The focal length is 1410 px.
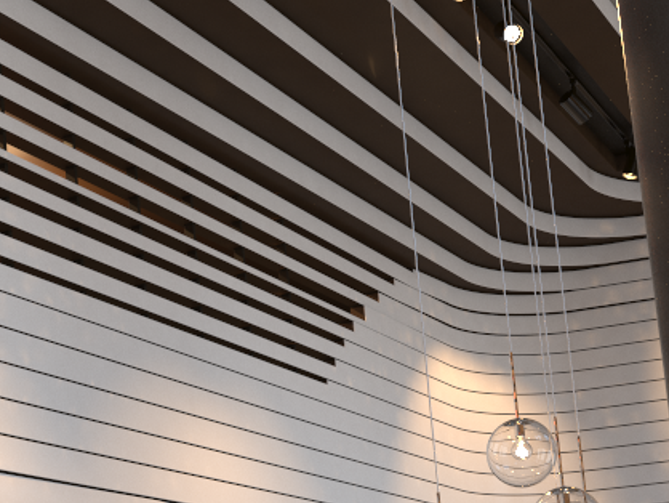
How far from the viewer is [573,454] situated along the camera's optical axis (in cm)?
1248

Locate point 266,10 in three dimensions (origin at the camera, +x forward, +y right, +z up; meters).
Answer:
(8.54, -0.41, 1.38)

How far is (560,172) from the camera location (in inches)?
459

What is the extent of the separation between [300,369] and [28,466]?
3190 millimetres

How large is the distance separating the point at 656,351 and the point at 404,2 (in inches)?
195

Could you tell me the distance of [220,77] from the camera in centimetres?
864

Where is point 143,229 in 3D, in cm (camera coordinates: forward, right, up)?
(833, -112, 13)

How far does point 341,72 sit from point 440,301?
3.35 m

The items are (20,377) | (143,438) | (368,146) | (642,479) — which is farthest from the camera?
(642,479)

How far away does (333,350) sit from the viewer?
1009 cm

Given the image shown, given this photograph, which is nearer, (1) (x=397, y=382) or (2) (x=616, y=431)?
(1) (x=397, y=382)

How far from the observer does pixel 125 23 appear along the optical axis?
7902 millimetres

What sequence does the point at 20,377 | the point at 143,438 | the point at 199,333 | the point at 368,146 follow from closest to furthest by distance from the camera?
the point at 20,377 < the point at 143,438 < the point at 199,333 < the point at 368,146

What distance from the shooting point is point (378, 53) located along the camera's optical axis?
9.38 meters

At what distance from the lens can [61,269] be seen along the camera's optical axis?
733 cm

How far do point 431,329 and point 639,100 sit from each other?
277 inches

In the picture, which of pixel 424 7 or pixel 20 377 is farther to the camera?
pixel 424 7

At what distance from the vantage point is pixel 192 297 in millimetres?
8484

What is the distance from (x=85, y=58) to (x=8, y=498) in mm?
2577

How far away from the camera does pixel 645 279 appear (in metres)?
12.8

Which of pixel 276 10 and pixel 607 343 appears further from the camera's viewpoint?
pixel 607 343

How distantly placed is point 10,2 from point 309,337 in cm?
339

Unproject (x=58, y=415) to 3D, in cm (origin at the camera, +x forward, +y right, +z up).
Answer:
(700, -139, -81)
